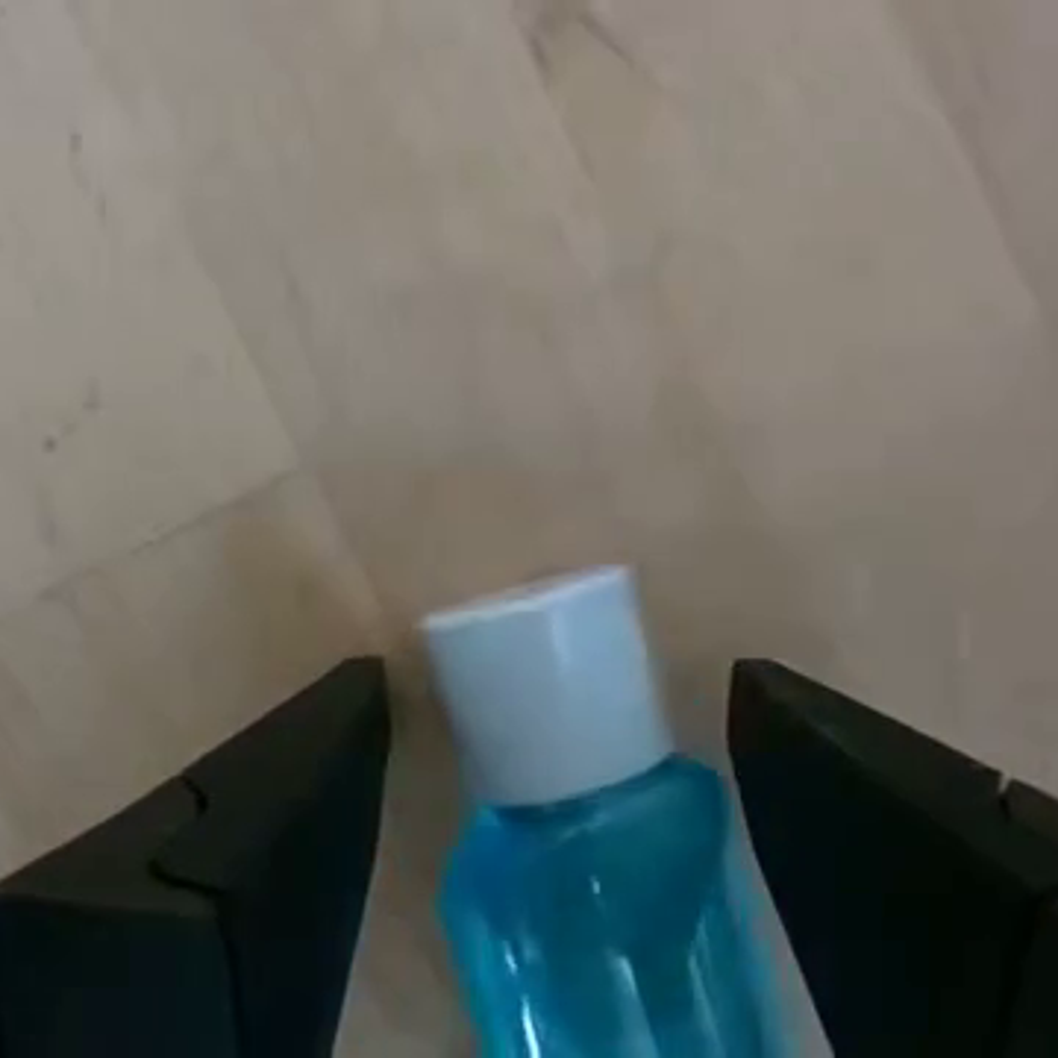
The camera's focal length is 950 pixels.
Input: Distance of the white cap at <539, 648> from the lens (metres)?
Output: about 0.097 m
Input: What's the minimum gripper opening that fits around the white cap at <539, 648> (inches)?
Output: about 0.8 in
